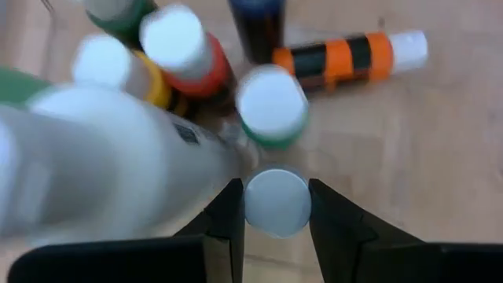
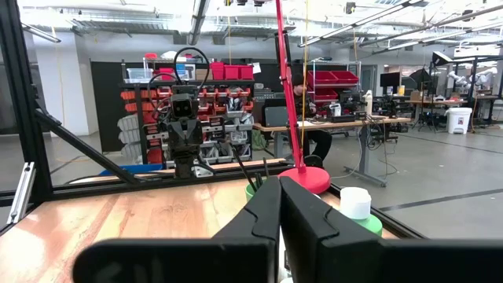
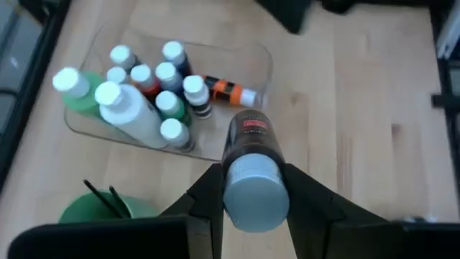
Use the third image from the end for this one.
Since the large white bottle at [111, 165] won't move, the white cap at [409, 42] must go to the left in the image to meet it.
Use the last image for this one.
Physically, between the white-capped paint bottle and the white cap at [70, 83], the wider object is the white-capped paint bottle.
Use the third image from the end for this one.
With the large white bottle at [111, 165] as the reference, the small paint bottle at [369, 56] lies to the right in the picture.
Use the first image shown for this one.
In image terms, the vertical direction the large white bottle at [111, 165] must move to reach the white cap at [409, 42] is up.
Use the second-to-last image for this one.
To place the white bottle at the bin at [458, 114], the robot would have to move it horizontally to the right in the image.
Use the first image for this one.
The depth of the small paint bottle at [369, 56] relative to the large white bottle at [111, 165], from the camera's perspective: farther.
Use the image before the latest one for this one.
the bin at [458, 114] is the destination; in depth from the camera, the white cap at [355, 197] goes farther
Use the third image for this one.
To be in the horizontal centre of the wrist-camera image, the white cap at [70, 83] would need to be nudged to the right.
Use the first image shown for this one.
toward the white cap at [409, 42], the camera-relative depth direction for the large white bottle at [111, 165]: farther
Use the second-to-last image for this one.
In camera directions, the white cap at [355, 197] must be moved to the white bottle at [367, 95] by 1237 millimeters right, 595 millimeters up and 2710 millimeters forward.
